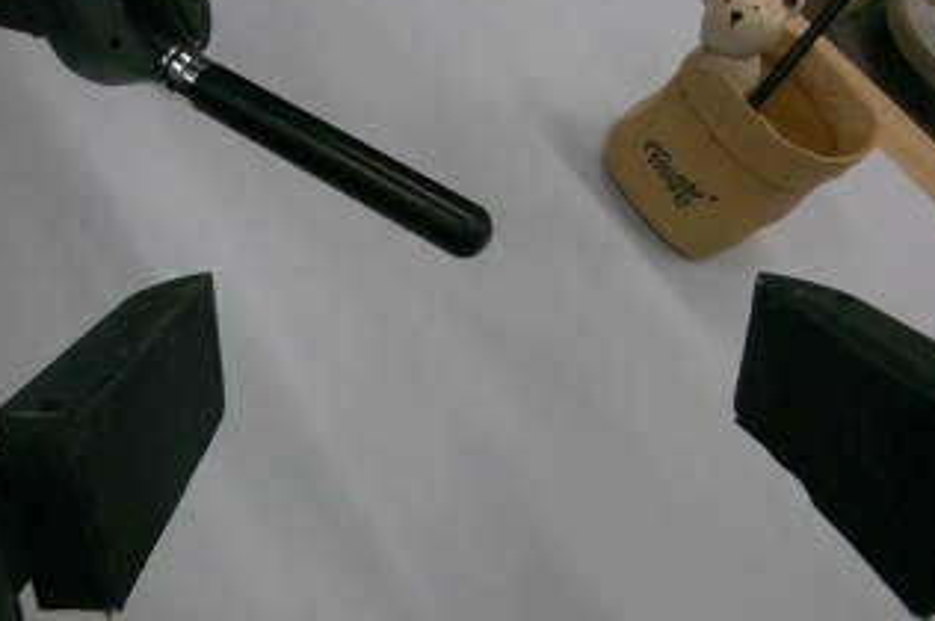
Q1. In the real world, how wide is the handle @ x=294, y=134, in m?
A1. ~0.011 m.

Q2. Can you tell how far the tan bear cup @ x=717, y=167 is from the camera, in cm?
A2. ~25.5 cm.

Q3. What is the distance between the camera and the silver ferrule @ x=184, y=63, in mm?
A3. ~147 mm.

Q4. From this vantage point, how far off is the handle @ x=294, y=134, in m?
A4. ~0.140 m.

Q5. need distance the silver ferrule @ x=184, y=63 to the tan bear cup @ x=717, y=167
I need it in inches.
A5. ~8.0 in.

